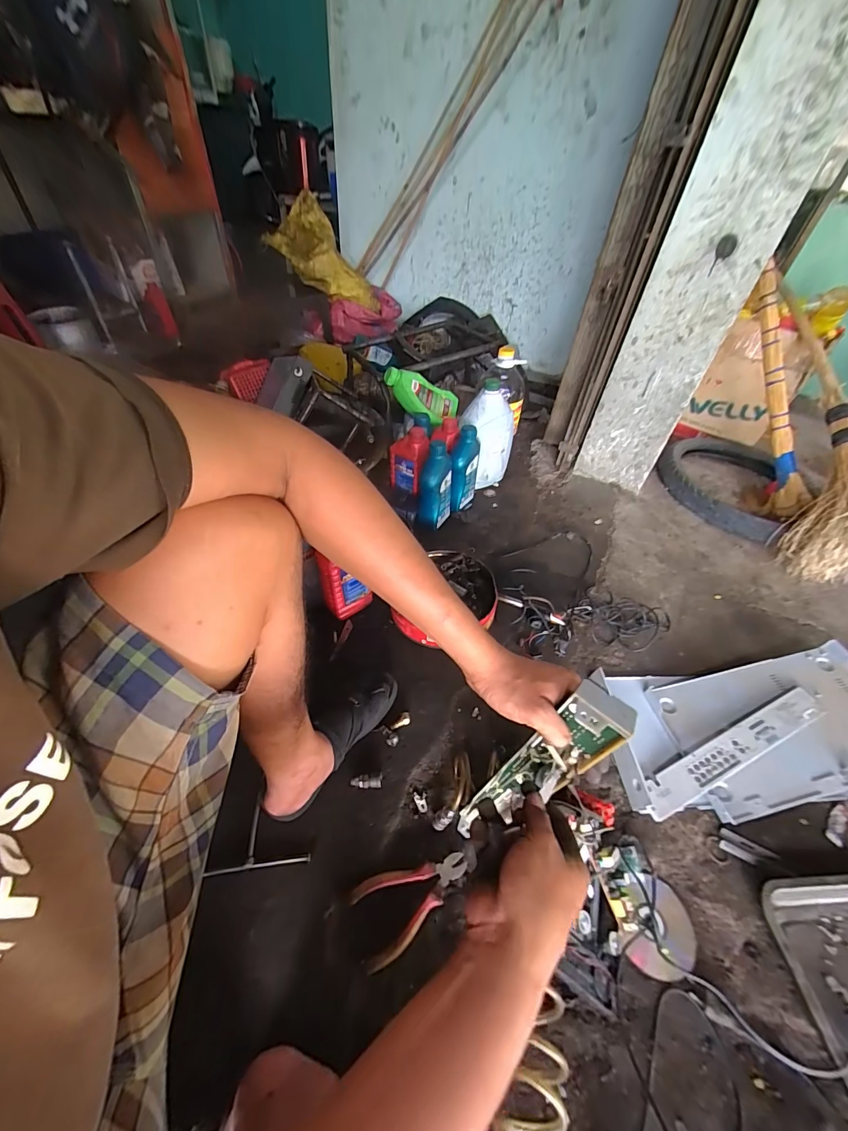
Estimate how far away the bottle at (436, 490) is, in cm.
107.9
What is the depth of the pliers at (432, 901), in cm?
56.3
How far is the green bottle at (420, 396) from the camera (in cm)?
115.2
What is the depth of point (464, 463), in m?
1.11
